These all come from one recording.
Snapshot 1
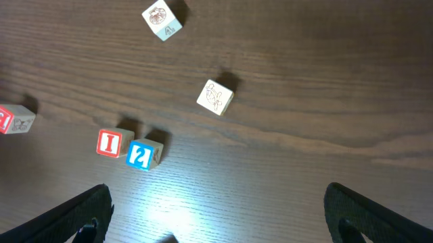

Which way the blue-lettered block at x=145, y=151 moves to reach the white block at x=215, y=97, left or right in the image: right.
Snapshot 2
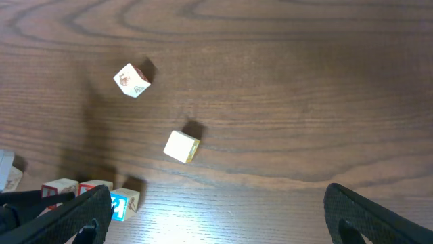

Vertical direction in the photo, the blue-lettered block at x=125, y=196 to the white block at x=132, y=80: up.
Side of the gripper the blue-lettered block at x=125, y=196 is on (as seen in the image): left
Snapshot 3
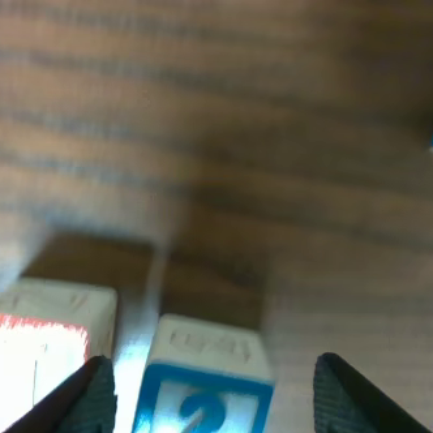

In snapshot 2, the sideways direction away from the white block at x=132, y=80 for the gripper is right.
